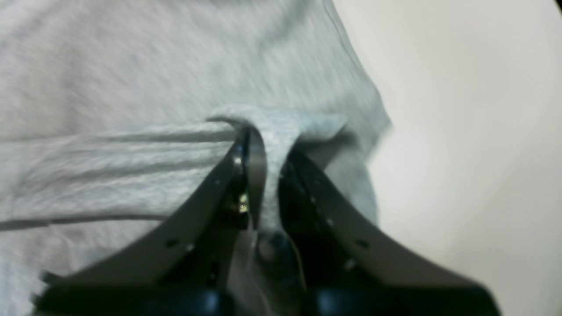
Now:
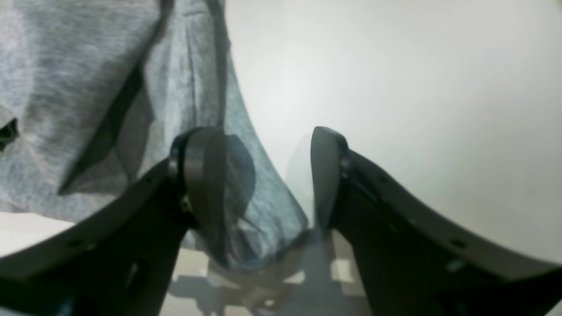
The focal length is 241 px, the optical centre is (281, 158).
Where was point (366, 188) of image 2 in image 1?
on the gripper
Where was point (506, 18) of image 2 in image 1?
[539, 258]
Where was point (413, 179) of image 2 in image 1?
out of view
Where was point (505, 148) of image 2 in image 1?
out of view
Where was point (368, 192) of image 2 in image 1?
on the gripper
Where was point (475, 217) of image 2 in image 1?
out of view
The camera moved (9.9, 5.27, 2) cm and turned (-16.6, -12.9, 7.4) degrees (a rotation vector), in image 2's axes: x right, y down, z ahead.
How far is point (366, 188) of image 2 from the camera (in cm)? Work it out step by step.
Same point in image 1: it moves with the camera, so can't triangulate
Depth by eye: about 7.0 cm
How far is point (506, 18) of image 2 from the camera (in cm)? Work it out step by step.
Same point in image 1: (539, 258)
Lens distortion: too large to triangulate
Depth by eye: about 8.8 cm
